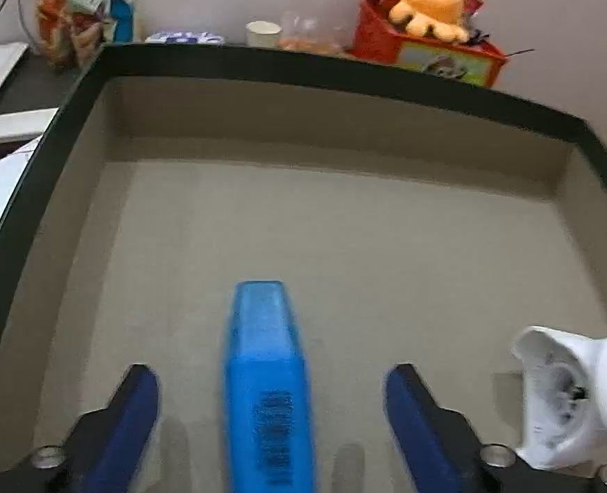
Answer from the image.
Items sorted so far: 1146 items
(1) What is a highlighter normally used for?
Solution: Marking text
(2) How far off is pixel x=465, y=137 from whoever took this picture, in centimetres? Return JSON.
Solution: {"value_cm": 22.8}
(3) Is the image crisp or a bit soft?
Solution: A bit soft
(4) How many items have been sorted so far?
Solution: 1146 items
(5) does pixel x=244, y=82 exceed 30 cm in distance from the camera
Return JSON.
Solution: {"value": false}
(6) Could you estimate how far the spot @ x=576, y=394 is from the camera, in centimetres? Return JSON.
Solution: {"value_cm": 12.5}
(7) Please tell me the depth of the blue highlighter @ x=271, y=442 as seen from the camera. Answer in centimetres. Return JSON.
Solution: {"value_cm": 11.7}
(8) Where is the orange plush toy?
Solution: The orange plush toy is in the red container in the background.
